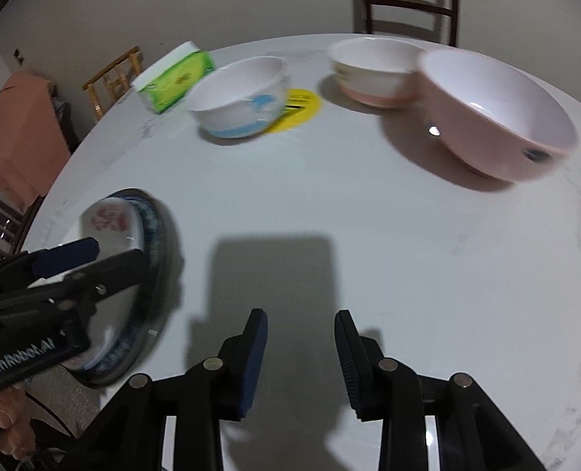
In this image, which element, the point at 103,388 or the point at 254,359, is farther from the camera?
the point at 103,388

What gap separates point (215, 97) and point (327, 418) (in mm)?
330

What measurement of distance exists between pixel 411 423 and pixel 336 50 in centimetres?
31.3

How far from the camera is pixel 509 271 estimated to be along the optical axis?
13.6cm

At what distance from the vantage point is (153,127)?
13.90 inches

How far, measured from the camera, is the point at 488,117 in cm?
10.4

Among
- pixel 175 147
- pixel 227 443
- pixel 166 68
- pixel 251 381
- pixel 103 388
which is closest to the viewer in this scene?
pixel 251 381

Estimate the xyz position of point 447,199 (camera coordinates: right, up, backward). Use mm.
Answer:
(126, 31, -176)

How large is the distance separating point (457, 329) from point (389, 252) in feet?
0.238

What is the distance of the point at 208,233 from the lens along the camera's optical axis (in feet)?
0.694

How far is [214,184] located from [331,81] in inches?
8.25

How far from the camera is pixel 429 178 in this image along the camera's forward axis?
18.9 centimetres

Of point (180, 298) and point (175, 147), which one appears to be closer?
point (180, 298)

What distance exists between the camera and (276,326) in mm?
160

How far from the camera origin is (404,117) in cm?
23.3

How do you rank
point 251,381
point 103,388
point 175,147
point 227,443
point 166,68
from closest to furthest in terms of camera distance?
point 251,381, point 227,443, point 103,388, point 175,147, point 166,68

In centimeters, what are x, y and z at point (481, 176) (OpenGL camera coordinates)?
(17.1, 5.7, -17.8)

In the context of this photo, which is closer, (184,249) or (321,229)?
(321,229)

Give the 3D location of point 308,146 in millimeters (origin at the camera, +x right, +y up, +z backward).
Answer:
(17, 86, -235)

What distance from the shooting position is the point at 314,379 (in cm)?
13.4

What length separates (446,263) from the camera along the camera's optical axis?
15.3 cm

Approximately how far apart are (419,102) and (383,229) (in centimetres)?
18.5
